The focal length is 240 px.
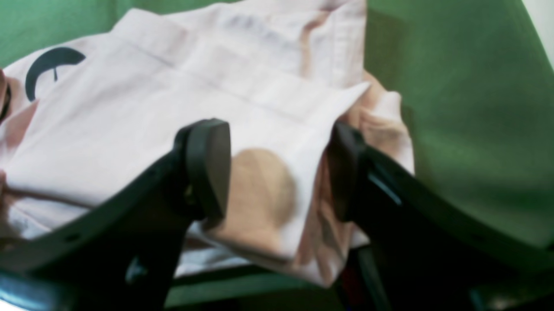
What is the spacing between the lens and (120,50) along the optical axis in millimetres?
141

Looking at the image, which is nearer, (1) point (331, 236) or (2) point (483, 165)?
(1) point (331, 236)

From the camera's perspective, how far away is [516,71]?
0.498ft

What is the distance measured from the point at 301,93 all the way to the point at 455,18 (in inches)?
5.13

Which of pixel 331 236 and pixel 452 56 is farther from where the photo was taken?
pixel 452 56

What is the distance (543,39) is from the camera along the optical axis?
0.156 m

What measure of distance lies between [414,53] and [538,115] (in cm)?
8.4

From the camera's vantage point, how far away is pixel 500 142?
14.4 cm

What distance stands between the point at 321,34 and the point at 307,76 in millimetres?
25

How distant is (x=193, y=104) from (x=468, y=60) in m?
0.180

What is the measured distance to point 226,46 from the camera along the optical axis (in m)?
0.143

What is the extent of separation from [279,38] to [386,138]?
0.083m

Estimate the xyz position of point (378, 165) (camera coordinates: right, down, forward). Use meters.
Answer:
(0.033, 0.003, 0.078)

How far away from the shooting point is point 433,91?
0.154 m

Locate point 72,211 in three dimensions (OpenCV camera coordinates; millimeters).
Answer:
(-104, 28, 119)

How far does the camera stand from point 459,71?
15.5cm

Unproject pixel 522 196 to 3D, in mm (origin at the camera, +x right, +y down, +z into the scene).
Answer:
(143, 24, 137)

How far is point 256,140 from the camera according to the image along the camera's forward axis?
12.9 centimetres

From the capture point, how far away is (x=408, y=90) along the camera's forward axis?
0.511 feet

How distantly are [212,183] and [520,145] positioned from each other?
0.182 meters
